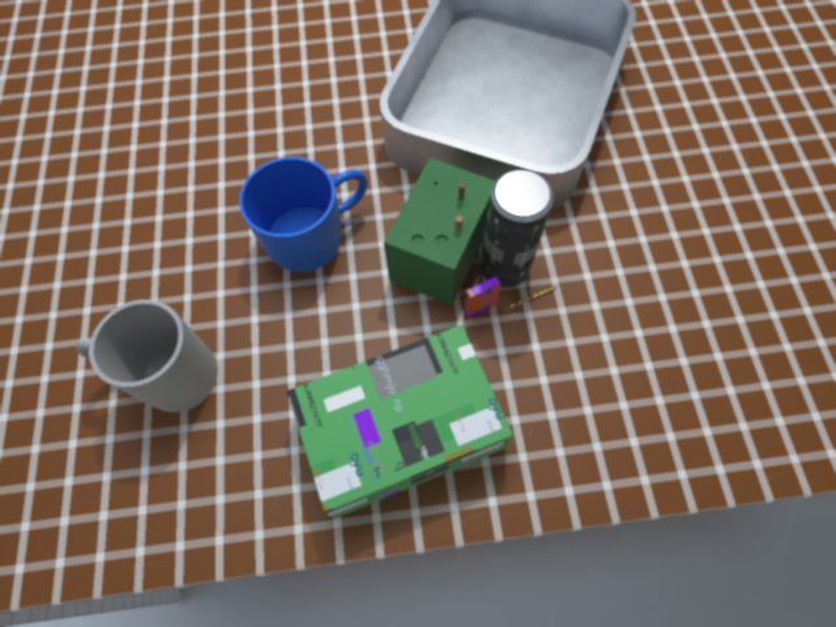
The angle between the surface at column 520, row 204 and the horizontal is 0°.
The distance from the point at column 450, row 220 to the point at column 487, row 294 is 8.0 cm.
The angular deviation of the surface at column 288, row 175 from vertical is 2°.
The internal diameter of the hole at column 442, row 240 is 1.2 cm.
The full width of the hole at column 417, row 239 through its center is 1.2 cm.
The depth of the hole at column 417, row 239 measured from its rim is 0.4 cm.
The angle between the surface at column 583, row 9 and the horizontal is 90°.
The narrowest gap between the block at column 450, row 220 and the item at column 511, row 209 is 0.7 cm.
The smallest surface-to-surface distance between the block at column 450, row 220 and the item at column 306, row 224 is 5.7 cm.
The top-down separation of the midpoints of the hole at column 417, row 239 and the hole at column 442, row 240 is 2.3 cm.
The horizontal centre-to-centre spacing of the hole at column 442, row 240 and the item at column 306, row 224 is 15.7 cm.
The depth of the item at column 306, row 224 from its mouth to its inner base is 7.7 cm.
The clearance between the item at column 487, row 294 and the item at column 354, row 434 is 3.0 cm.
